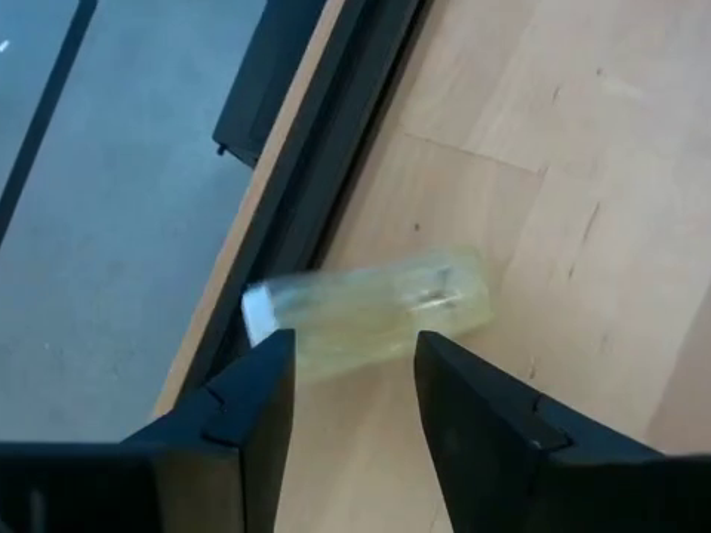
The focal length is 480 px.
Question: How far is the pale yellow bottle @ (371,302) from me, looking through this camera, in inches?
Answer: about 5.3 in

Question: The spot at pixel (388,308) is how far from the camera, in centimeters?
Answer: about 13.5 cm

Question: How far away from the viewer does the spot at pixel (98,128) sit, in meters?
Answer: about 1.202 m

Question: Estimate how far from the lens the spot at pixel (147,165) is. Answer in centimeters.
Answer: about 114.8 cm

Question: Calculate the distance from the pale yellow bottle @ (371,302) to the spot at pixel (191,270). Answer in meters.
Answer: about 1.013 m

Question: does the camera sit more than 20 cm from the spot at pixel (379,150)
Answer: no

